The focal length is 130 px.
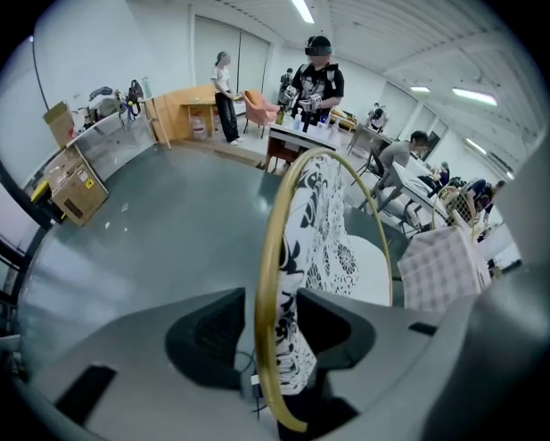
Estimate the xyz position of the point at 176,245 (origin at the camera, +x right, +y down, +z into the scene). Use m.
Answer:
(-0.602, 0.155, 0.710)

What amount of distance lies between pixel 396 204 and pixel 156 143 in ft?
10.482

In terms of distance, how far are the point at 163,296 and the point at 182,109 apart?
2.660m

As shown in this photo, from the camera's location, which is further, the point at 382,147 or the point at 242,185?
the point at 382,147

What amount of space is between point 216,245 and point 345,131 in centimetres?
543.5

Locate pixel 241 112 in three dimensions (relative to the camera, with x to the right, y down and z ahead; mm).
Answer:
(-974, -3187, 3312)

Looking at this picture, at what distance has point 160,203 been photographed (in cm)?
85.0

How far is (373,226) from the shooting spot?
1124 mm

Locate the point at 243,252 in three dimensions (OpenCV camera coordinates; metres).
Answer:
(-0.187, 0.190, 0.783)

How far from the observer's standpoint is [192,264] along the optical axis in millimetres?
674

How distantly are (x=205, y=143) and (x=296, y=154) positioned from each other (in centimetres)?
147.6

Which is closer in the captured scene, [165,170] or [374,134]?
[165,170]

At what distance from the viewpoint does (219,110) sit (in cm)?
167.3

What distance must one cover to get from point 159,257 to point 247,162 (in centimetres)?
135.3

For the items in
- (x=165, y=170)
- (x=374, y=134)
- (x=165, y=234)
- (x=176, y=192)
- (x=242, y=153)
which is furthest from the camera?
(x=374, y=134)

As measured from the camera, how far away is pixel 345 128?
392.6cm

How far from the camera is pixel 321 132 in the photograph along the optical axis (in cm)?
92.0

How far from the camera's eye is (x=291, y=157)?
130.4 centimetres

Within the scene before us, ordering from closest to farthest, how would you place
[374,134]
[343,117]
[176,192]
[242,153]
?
[176,192] < [242,153] < [374,134] < [343,117]

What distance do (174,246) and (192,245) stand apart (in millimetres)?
116

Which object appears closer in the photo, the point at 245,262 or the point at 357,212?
the point at 245,262

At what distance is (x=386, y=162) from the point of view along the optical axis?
1.527m

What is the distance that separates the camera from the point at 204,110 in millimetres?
1701
